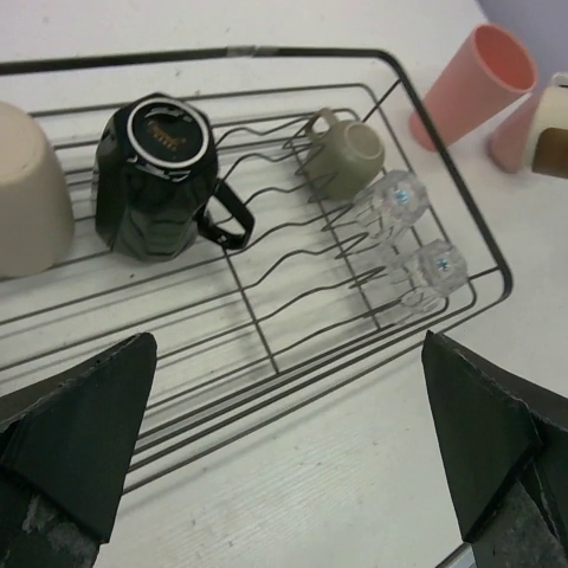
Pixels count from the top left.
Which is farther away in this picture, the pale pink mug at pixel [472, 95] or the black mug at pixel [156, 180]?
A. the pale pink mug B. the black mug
A
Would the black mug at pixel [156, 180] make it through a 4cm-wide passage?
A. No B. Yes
A
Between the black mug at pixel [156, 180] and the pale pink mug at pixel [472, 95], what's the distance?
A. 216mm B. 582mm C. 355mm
C
